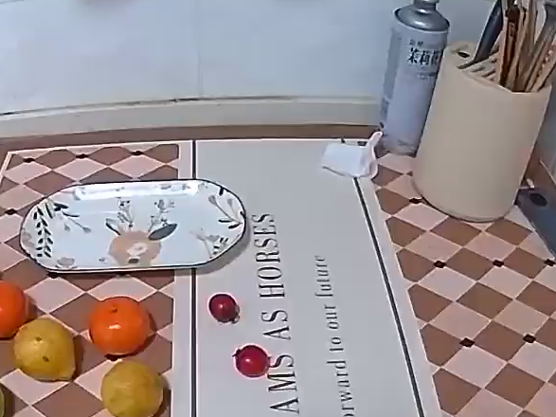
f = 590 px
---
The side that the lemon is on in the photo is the left.
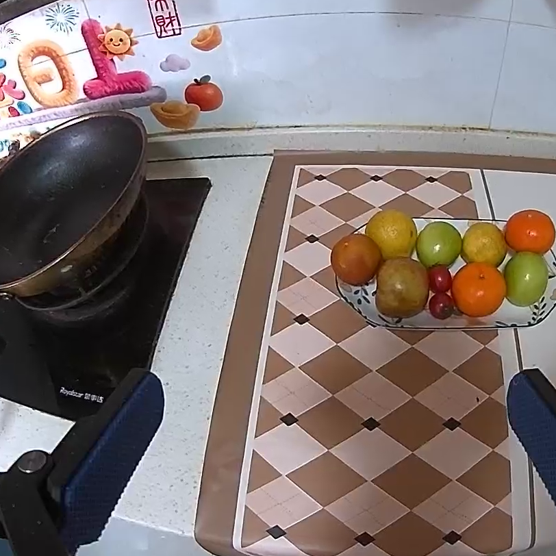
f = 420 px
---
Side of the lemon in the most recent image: right.
